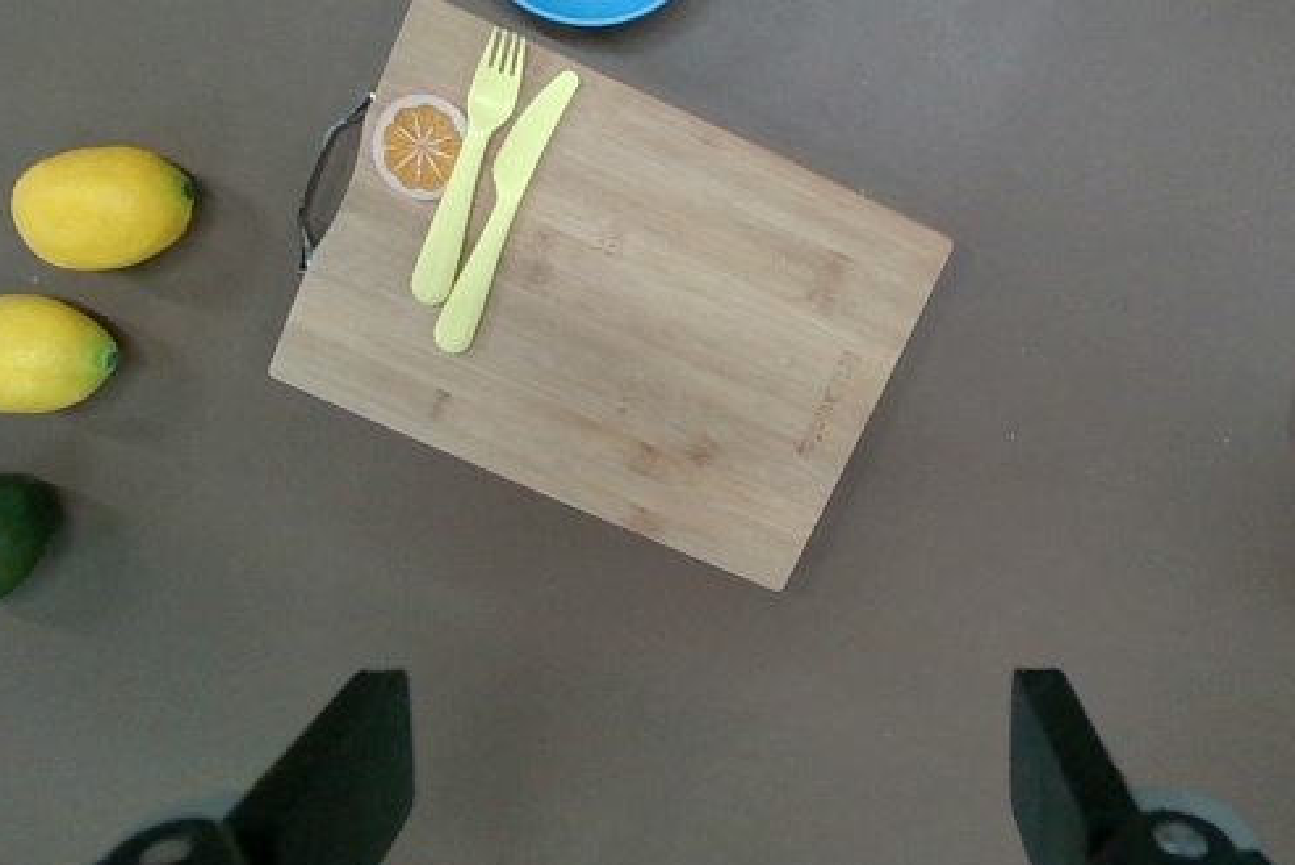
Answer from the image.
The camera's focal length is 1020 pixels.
Can the hand, opened 92 mm, get around the orange located at (421, 130)?
Answer:
Yes
what depth is the wooden cutting board located at (702, 314) at
Reply in plain English.
Answer:
The wooden cutting board located at (702, 314) lies at roughly 586 mm from the camera.
What distance is the orange located at (421, 130) from the camera at? Reply in plain English.
Answer:
Measured from the camera, the orange located at (421, 130) is 558 mm away.
